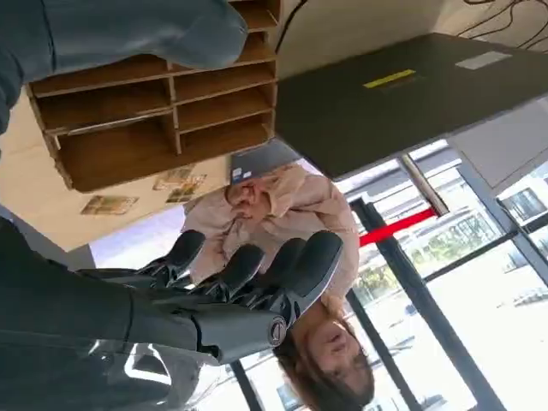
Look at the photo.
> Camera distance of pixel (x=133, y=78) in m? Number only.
0.273
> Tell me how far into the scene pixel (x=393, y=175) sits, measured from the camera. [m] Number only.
3.765
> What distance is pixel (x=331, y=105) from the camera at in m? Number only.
0.438
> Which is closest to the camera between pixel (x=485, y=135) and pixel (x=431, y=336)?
pixel (x=485, y=135)
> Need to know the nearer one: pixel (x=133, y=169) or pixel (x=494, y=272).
pixel (x=133, y=169)
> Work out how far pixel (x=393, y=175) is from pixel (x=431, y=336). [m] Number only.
1.556
